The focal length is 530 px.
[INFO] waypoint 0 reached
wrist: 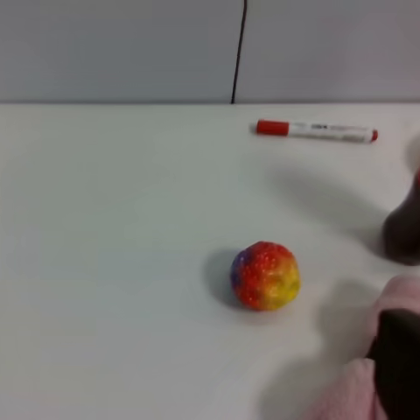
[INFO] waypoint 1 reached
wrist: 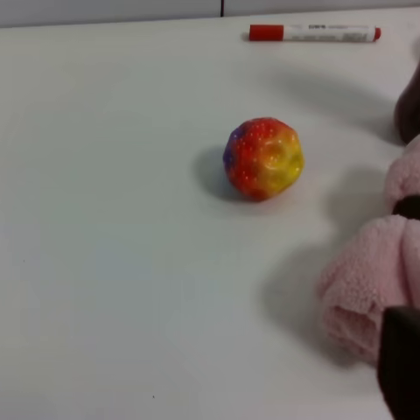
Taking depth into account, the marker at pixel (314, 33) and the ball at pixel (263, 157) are 26.0 centimeters apart.
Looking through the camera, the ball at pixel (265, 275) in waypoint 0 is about 48.3 centimeters away.
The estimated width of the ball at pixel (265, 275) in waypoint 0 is 6.3 centimeters.
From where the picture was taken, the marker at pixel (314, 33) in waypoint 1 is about 61.3 centimeters away.
